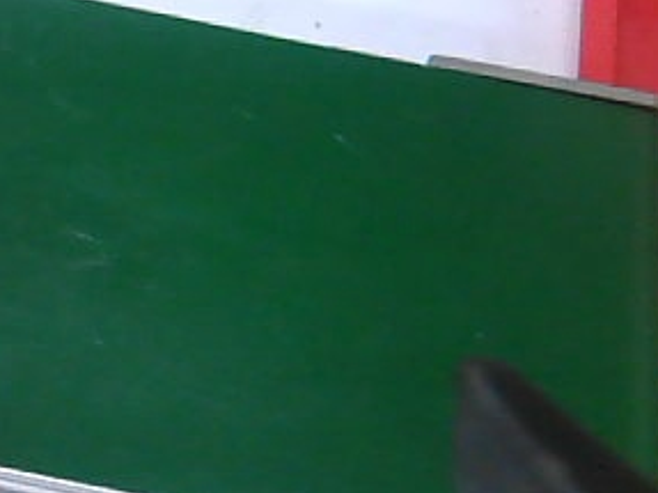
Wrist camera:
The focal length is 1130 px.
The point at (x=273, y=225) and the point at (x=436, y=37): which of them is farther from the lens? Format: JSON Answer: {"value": "point at (x=436, y=37)"}
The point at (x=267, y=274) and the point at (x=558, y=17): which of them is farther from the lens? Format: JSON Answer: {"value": "point at (x=558, y=17)"}
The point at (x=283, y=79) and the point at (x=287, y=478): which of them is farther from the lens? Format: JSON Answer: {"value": "point at (x=283, y=79)"}
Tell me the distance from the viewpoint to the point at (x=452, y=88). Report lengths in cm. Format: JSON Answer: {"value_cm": 35.4}
